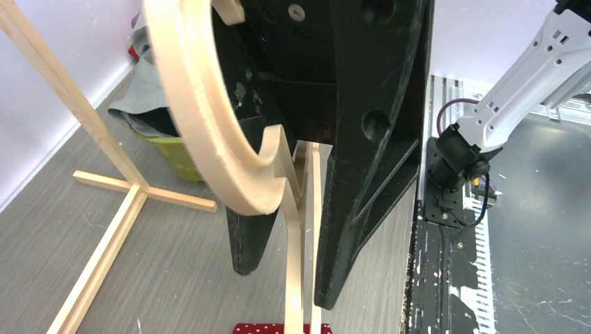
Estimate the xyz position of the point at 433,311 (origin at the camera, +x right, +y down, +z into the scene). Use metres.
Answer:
(0.220, 0.226, 0.473)

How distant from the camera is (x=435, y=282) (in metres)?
0.481

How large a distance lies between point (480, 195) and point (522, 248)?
109 mm

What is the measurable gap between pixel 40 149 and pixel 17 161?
37 mm

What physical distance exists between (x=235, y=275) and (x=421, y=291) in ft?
0.976

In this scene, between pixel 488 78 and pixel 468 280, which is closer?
pixel 468 280

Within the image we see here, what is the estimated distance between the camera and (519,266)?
1.617 ft

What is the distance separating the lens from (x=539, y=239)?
1.650 feet

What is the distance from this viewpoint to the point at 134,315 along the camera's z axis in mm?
453

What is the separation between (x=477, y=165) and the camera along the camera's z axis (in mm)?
460

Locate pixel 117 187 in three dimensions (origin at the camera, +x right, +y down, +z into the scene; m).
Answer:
(-0.285, 0.030, 0.479)

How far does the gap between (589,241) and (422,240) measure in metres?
0.293

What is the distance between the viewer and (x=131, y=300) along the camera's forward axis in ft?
1.498

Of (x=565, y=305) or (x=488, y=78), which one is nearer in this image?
(x=565, y=305)

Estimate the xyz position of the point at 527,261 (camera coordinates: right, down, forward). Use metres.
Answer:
(0.388, 0.154, 0.495)

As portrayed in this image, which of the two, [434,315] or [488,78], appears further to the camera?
[488,78]

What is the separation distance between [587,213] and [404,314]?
369 millimetres

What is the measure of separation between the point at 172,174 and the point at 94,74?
0.233 m

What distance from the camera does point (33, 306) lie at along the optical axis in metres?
0.446

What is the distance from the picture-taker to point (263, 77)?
0.402 feet

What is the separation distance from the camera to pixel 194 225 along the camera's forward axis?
480 millimetres
